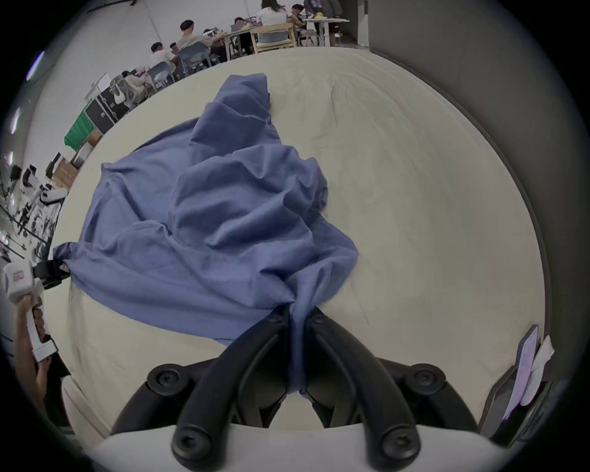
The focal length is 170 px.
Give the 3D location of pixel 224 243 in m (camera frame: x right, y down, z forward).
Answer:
(-0.049, 0.005, 0.115)

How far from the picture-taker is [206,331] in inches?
4.19

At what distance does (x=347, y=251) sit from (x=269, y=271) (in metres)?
0.068

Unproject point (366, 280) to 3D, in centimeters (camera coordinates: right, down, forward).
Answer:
(5.9, 3.6, 13.6)

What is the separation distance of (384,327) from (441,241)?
0.347 ft

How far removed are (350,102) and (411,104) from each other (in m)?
0.147

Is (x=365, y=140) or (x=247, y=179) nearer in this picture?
(x=247, y=179)

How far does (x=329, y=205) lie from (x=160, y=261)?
16.5cm

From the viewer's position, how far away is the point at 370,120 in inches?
8.44

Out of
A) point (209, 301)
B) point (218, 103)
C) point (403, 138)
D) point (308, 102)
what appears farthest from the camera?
point (308, 102)

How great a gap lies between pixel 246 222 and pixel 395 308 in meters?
0.136

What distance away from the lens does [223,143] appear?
15.5 cm

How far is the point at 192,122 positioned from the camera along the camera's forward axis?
20.0cm

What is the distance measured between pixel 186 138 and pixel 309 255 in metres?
0.236

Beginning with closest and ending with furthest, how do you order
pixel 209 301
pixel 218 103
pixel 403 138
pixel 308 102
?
pixel 209 301 → pixel 218 103 → pixel 403 138 → pixel 308 102

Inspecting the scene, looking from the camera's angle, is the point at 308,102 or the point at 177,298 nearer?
the point at 177,298

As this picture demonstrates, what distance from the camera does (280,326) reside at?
0.256 ft

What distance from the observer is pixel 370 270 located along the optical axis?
13.8cm

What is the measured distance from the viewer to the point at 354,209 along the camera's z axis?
0.525 ft

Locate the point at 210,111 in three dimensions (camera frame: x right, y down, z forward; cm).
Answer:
(-8.6, -12.7, 13.5)

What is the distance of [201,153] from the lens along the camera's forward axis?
15.0 centimetres

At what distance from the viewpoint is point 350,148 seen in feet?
0.629

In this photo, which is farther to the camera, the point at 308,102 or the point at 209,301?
the point at 308,102
